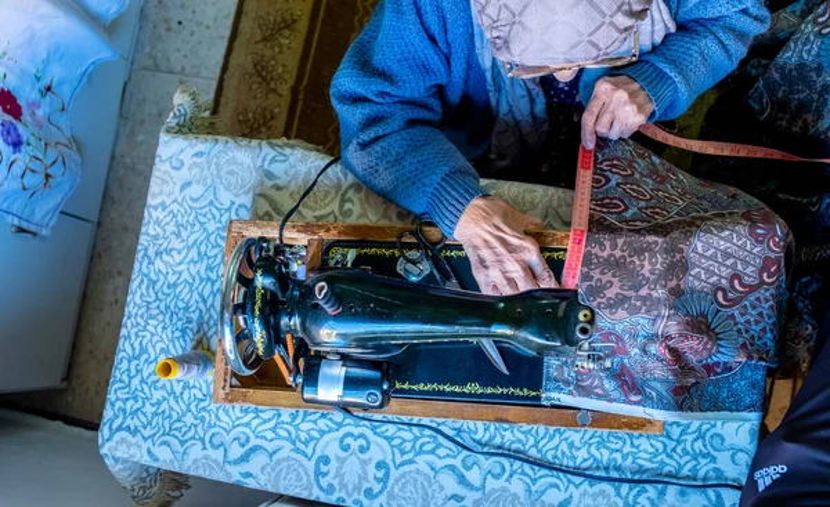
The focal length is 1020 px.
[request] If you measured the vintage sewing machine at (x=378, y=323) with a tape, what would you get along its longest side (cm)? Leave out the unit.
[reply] 38.0
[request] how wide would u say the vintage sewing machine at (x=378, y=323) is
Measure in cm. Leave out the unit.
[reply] 17.5
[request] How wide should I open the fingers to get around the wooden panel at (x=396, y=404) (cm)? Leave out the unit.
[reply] 22.4
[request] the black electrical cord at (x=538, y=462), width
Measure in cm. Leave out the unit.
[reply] 0.7
